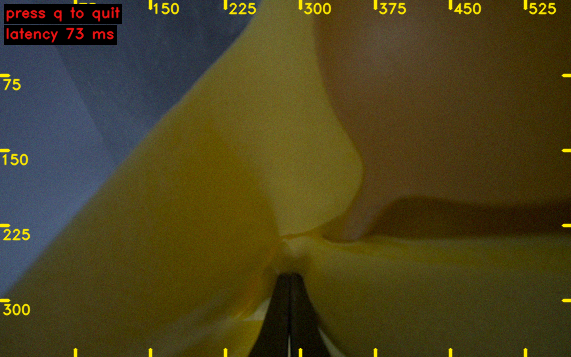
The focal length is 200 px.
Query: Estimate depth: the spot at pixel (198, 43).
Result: 2.9 inches.
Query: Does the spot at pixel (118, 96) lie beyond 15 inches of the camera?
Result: nope
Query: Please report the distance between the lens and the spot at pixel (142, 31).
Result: Estimated at 3.9 inches.
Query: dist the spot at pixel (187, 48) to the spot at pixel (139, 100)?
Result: roughly 3.8 inches
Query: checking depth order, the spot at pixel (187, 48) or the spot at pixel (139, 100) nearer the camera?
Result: The spot at pixel (187, 48) is nearer the lens.
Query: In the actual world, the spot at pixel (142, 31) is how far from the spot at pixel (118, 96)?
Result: 4.7 inches or so.
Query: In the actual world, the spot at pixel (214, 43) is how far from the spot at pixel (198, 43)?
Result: That's roughly 0.4 inches.
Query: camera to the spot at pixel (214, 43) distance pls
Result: I'd estimate 2.7 inches.
